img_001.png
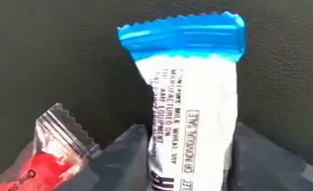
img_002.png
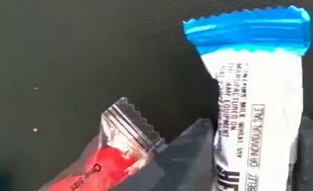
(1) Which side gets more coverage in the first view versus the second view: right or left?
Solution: Right.
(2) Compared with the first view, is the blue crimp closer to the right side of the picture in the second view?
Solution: Yes.
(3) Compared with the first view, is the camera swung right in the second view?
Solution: No.
